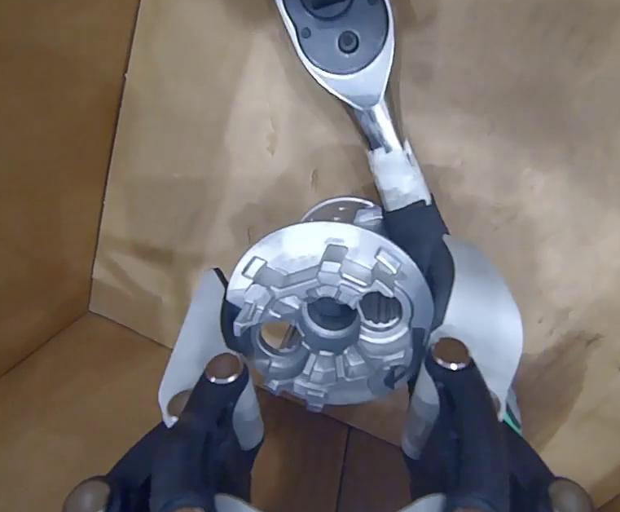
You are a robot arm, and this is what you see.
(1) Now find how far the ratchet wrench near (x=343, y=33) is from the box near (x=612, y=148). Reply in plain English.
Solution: About 10.0 centimetres, straight-line.
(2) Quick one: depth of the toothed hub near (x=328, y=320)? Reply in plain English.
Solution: Roughly 11.2 centimetres.
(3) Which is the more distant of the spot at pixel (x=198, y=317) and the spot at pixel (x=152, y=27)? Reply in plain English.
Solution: I'd go with the spot at pixel (x=152, y=27).
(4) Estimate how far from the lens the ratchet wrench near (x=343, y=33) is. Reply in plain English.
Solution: 11.2 centimetres or so.
